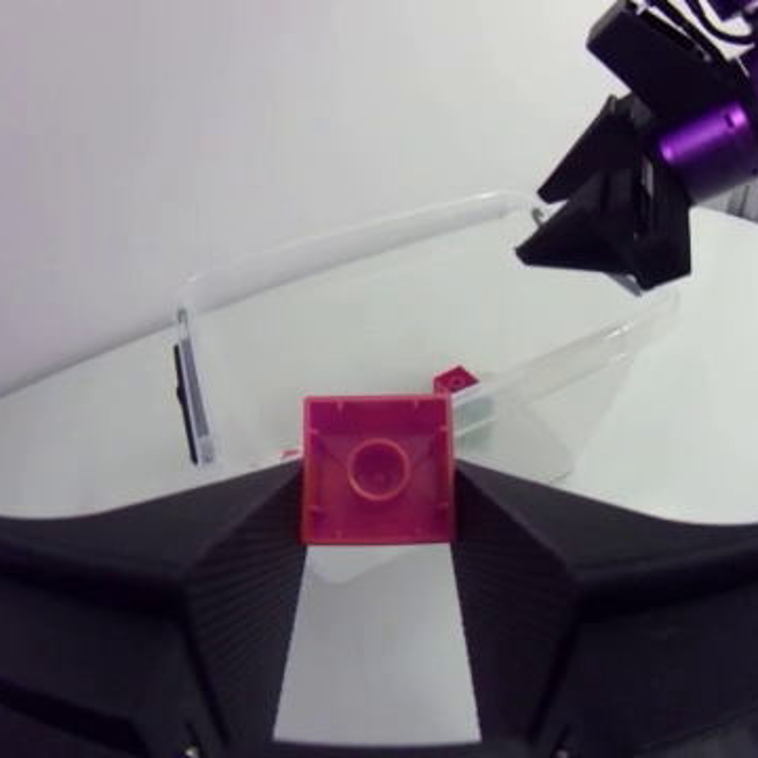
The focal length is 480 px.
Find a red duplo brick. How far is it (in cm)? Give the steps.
Pixel: (382, 468)
Endpoints: (302, 464), (453, 464)
Apparent size = 453 - 302 = 151 px
True size ≈ 3.2 cm
Depth = focal length * true size / apparent size = 480 * 3.2 / 151 = 10.2 cm
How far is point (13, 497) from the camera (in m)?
0.37
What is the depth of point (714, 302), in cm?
51.8
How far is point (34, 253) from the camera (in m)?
0.44
